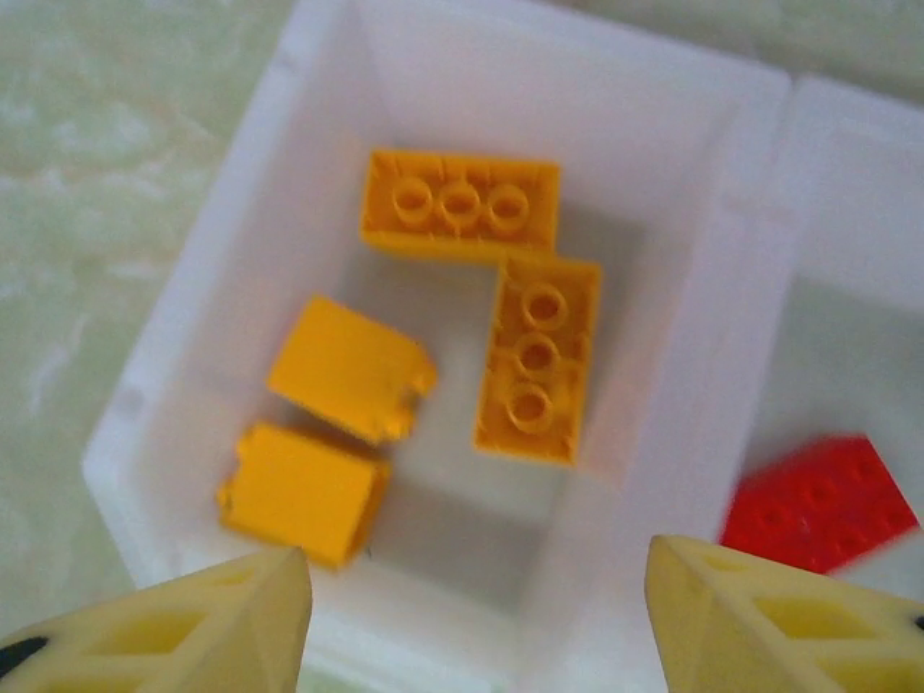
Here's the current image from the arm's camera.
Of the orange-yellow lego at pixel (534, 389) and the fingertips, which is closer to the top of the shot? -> the orange-yellow lego at pixel (534, 389)
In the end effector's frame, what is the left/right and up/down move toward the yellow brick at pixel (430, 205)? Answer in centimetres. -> left by 1 cm; up by 4 cm
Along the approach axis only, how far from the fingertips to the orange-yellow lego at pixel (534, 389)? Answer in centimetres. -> 8 cm
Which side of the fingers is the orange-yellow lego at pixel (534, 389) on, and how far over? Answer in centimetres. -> right by 2 cm
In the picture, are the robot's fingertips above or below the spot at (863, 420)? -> below
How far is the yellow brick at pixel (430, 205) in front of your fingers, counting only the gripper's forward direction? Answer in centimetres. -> 12 cm
